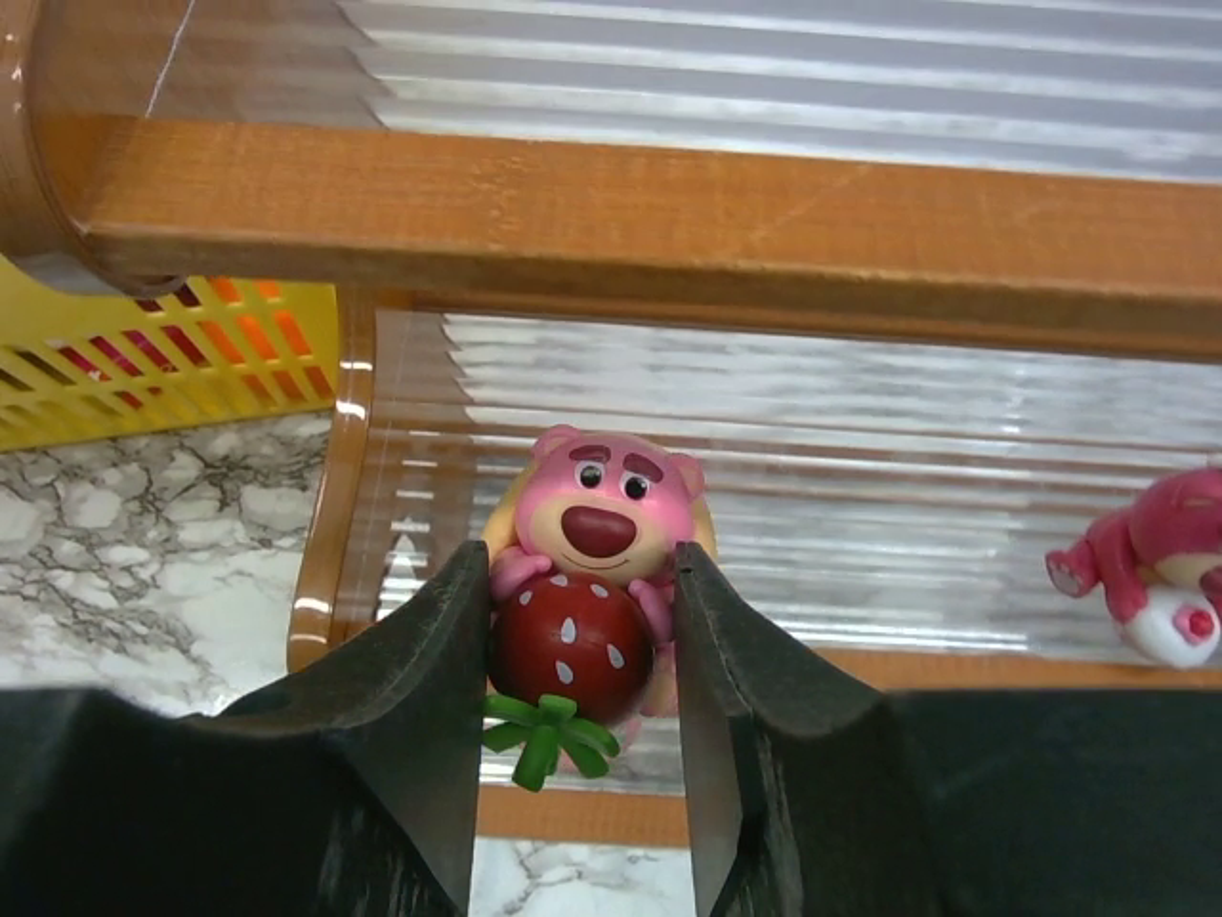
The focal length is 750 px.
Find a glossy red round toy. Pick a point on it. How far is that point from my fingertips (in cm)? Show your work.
Where the fingertips would meet: at (585, 562), depth ≈ 14.9 cm
Glossy red round toy: at (569, 635), depth ≈ 12.8 cm
Forward = object depth - fingertip depth = 12.8 - 14.9 = -2.1 cm
Right of the fingertips ≈ -0.2 cm
Down from the fingertips ≈ 1.0 cm
Distance = √(forward² + right² + down²) = √((-2.1)² + (-0.2)² + 1.0²) = 2.3 cm
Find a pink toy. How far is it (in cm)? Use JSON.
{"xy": [1152, 553], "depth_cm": 19.2}
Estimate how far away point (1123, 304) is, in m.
0.10
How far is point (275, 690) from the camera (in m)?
0.08
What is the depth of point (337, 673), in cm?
8.4
